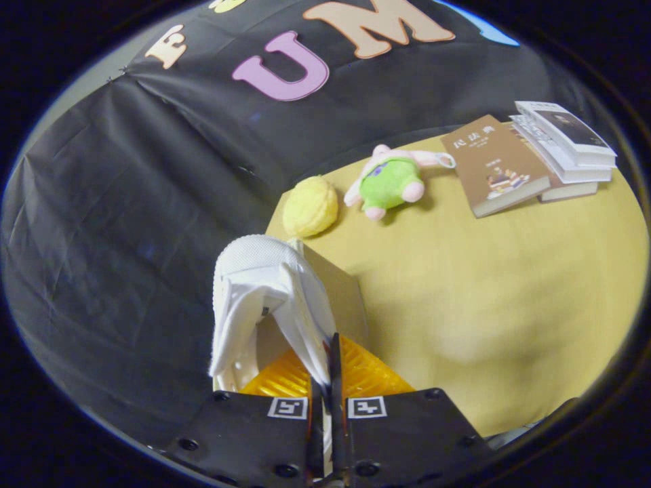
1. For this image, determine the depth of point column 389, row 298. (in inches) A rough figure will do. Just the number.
14
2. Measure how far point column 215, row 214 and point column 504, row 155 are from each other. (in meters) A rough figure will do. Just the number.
0.93
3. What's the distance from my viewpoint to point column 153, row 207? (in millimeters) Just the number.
615
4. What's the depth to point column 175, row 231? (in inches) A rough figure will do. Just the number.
26
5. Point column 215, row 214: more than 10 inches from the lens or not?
yes
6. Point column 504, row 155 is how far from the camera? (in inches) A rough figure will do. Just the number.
11
